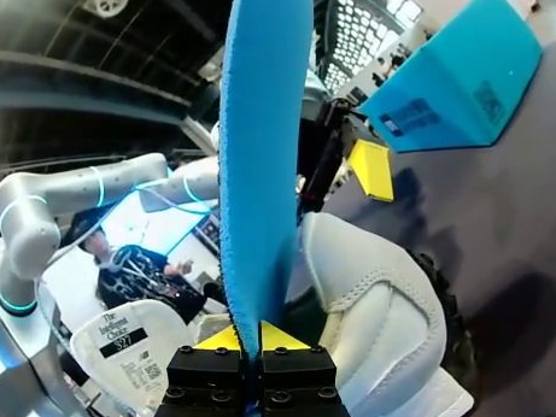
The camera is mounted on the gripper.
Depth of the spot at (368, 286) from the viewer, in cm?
8.6 centimeters
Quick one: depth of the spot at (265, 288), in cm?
10.2 centimeters
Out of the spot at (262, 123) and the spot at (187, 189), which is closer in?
the spot at (262, 123)
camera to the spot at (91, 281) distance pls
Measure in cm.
247.7 centimeters
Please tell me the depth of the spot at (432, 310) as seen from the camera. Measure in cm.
8.1 centimeters
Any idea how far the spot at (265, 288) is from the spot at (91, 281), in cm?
344.5 centimeters
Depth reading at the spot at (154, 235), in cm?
197.1 centimeters
